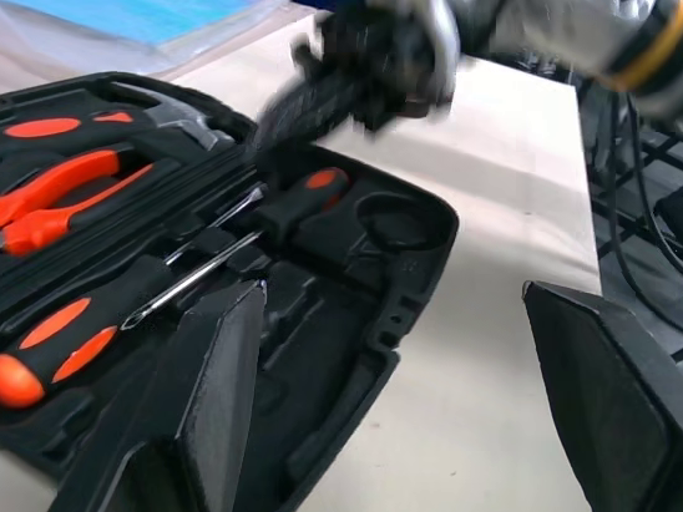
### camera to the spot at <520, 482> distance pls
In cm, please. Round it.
It's 20 centimeters away.

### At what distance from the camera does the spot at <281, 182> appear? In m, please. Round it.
Its depth is about 0.31 meters.

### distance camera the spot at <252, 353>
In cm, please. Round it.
Around 9 centimeters.

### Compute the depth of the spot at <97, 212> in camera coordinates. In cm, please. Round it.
The depth is 23 centimeters.

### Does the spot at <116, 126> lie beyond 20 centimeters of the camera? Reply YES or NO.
YES

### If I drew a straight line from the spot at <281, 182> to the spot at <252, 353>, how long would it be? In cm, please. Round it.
The distance is about 22 centimeters.

